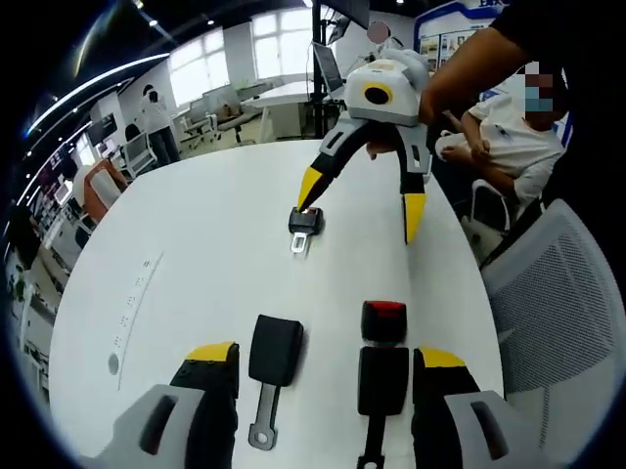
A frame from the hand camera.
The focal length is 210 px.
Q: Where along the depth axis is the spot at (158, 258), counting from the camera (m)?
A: That's 0.308 meters.
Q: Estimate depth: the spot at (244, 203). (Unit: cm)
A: I'd say 38.7 centimeters.
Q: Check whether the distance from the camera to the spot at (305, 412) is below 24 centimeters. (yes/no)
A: Yes.
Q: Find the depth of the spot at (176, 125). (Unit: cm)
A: Roughly 306.4 centimeters from the viewpoint.
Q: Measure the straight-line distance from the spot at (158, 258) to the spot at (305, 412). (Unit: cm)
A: I'd say 36.1 centimeters.
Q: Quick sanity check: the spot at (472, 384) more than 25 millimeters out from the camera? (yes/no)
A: Yes.
